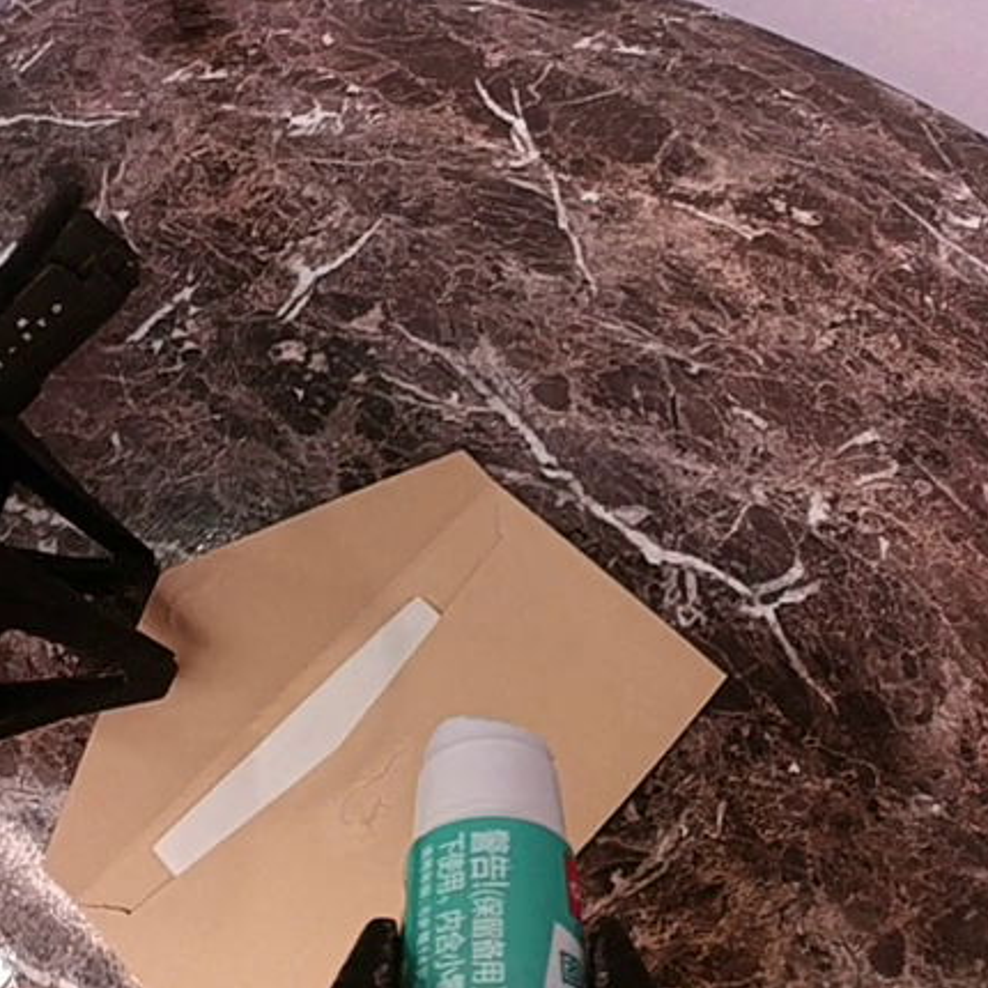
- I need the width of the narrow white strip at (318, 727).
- Close to 20 mm.
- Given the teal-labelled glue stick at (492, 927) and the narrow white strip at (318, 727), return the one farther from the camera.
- It's the narrow white strip.
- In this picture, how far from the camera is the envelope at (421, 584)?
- 278 mm, roughly.
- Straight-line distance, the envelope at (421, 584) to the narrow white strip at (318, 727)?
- About 62 mm.
